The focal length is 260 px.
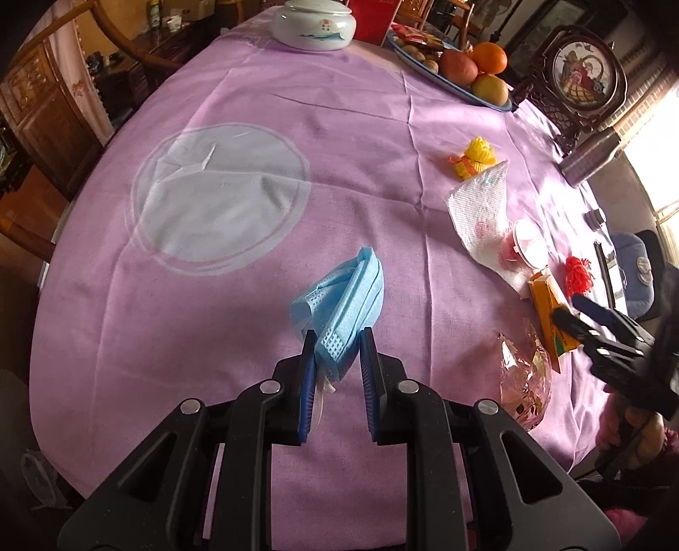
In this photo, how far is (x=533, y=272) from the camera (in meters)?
0.219

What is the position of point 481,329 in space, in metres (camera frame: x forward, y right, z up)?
(0.201, 0.124, -0.051)

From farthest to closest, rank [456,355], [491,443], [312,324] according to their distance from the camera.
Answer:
[456,355]
[312,324]
[491,443]

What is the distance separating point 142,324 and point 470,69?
1.936 feet

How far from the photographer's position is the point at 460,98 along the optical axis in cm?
35.6

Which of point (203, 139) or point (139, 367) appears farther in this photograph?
point (203, 139)

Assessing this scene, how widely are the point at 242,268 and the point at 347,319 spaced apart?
0.313ft

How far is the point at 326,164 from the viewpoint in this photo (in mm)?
219

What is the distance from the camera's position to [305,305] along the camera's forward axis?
118 mm

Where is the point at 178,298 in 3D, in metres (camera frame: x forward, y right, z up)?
(0.152, -0.109, -0.018)

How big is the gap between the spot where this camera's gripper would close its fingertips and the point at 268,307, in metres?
0.060

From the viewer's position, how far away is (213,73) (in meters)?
0.235

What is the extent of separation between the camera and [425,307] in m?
0.194

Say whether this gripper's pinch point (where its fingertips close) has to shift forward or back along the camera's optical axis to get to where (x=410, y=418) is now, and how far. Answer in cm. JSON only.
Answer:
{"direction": "back", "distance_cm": 6.5}

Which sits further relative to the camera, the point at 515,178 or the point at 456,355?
the point at 515,178

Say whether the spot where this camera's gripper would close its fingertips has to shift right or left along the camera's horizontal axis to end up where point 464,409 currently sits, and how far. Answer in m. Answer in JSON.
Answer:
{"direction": "right", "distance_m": 0.041}

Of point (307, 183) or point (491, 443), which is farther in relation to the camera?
point (307, 183)

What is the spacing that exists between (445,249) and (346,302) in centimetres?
14.1

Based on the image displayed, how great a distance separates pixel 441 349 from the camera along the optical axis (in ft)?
0.609

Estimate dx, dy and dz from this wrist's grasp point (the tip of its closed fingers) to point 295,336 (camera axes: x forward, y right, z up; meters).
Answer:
(0.034, -0.028, -0.007)

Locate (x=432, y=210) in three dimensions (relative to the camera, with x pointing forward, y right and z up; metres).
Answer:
(0.230, 0.087, 0.058)

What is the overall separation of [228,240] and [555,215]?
1.500 feet

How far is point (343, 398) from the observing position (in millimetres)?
158

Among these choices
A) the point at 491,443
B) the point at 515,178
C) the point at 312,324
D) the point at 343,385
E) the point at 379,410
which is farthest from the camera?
the point at 515,178

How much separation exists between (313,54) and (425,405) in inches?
17.54

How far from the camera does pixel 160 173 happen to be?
17.6 centimetres

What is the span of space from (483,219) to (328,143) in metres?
0.167
